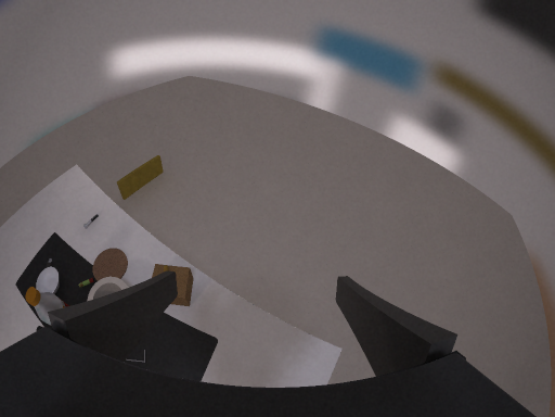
Going straight from the box located at (182,282) to the battery located at (87,282) covers 0.257 metres.
Looking through the camera, the battery located at (87,282) is about 0.353 metres away.
The bowl located at (48,280) lies at roughly 0.317 metres from the camera.
By my estimate, the box located at (182,282) is 0.380 metres from the camera.
Pixel (230,180) lies at roughly 2.109 metres from the camera.
The z-distance from the camera to pixel (229,166) is 2.268 metres.
The distance between the lens and the coaster located at (110,264) is 0.406 metres.
Depth comparison of pixel (267,321) and the bottle located at (48,301): the farther is pixel (267,321).
